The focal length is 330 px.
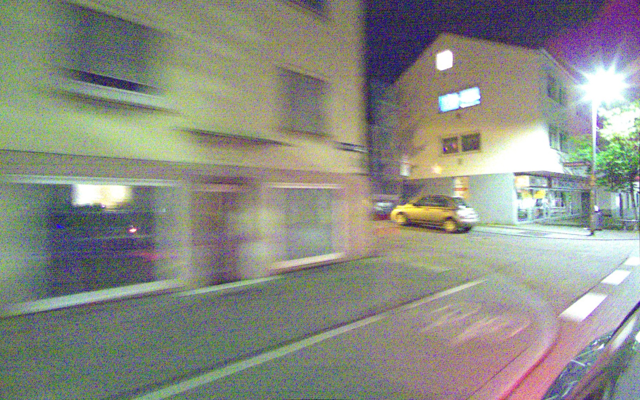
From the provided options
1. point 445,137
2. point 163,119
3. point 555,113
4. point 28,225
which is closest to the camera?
point 28,225

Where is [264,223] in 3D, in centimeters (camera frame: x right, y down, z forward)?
(-97, 50, 630)

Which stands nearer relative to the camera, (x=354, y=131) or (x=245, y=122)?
(x=245, y=122)

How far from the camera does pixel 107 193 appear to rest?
471 cm

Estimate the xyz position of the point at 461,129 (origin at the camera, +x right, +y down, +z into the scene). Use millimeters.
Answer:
(9436, -4162, 21393)

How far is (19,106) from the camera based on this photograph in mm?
4111

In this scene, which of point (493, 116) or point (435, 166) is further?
point (435, 166)

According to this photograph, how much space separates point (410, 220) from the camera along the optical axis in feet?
49.9

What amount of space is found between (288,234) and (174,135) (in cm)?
278

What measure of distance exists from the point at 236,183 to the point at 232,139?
0.93 m

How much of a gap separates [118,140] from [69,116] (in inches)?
24.7

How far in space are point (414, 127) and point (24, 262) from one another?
23328mm

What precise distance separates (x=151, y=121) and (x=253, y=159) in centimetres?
184

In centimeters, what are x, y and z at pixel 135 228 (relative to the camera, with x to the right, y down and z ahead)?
(-274, 47, 502)

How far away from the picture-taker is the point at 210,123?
18.7ft

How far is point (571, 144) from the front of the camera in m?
21.7

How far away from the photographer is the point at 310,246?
278 inches

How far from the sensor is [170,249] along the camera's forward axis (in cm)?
518

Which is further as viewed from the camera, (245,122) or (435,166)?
(435,166)

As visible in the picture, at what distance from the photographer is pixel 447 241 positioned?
11.0 meters

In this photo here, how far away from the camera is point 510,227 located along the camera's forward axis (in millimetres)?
15576

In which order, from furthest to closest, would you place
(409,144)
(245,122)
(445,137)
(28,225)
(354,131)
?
(409,144) > (445,137) > (354,131) > (245,122) > (28,225)

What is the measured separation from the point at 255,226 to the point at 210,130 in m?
1.94
